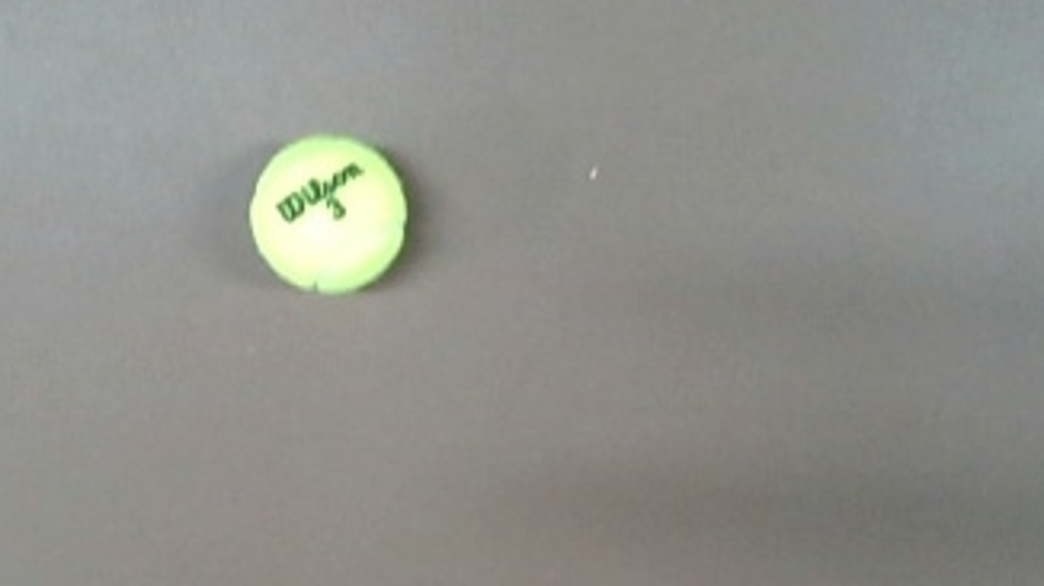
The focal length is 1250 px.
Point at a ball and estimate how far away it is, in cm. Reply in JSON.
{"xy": [328, 196], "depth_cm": 53.3}
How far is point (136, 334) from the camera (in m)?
0.61
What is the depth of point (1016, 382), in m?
0.59
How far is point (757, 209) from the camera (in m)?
0.58
